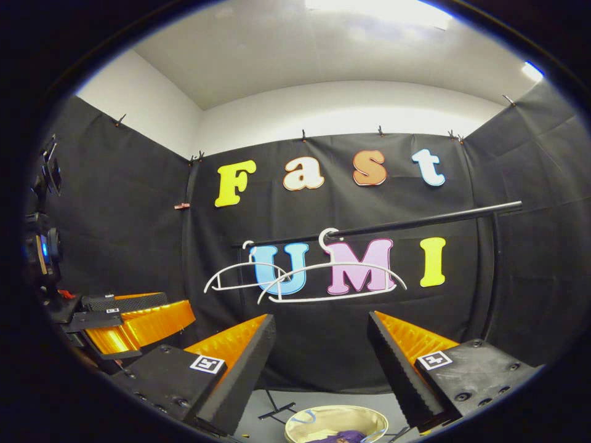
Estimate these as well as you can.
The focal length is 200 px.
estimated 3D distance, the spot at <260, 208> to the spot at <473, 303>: 56.0 inches
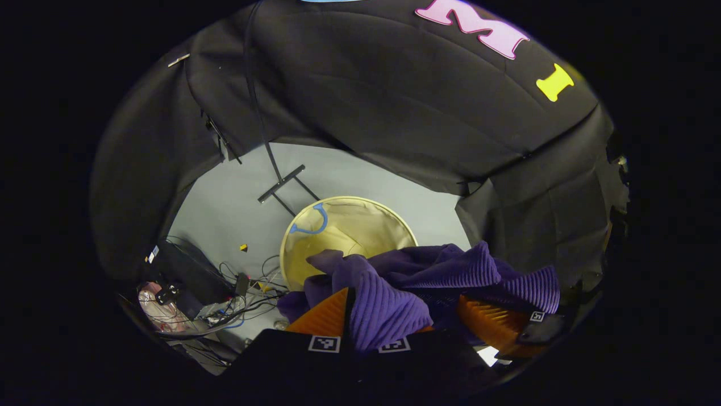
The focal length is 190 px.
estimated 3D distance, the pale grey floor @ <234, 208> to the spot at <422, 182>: 44.7 inches
